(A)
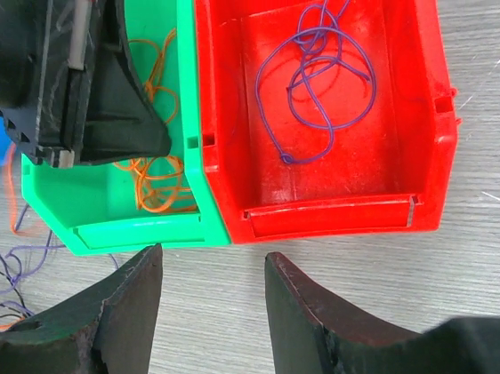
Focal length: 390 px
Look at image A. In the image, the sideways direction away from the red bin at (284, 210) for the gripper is left.
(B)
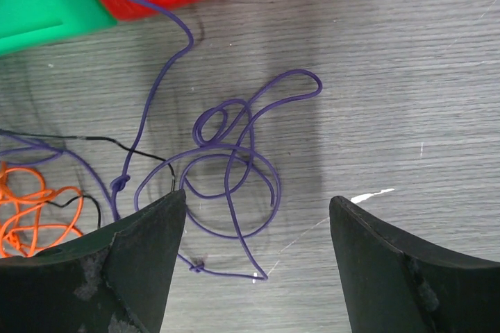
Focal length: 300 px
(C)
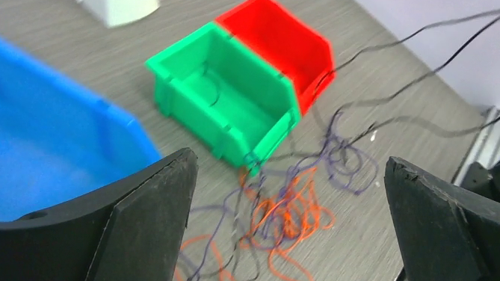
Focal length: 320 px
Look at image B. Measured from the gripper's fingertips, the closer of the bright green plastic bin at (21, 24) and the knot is the knot.
